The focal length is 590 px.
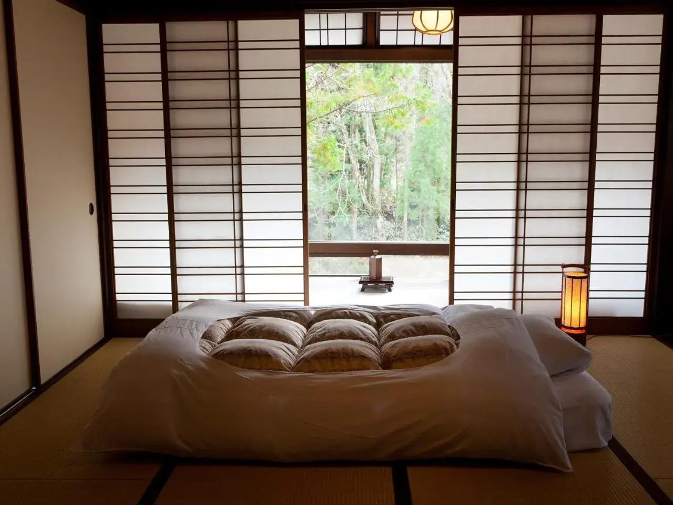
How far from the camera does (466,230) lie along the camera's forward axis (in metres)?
4.73

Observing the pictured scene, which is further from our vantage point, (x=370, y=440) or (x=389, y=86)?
(x=389, y=86)

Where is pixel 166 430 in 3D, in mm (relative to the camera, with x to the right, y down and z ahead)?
(-721, 754, 2496)

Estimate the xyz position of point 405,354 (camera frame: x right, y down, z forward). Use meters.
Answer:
(0.32, 0.46, 2.69)

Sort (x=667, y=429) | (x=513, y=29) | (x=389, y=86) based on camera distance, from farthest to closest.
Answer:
(x=389, y=86) → (x=513, y=29) → (x=667, y=429)

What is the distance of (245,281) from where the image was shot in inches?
188

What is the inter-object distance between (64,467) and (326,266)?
7.08m

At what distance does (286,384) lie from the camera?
8.34 feet

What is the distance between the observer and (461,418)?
7.92 ft

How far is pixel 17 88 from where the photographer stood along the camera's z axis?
3396mm

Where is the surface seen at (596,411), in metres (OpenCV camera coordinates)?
(1.18, 0.72, 2.67)

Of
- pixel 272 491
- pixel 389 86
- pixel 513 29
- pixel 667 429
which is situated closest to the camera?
pixel 272 491

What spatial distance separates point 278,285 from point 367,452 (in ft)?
8.10

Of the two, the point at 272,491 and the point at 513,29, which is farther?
the point at 513,29

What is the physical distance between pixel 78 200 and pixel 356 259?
5960 millimetres

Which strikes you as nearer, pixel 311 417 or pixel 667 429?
pixel 311 417

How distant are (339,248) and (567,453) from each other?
498 cm

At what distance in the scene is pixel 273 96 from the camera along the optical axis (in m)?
4.64

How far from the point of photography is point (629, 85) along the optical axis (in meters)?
4.53

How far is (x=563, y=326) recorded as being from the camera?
4246mm

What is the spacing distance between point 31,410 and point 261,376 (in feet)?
5.22

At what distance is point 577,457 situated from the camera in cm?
263

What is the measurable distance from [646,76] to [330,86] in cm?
517
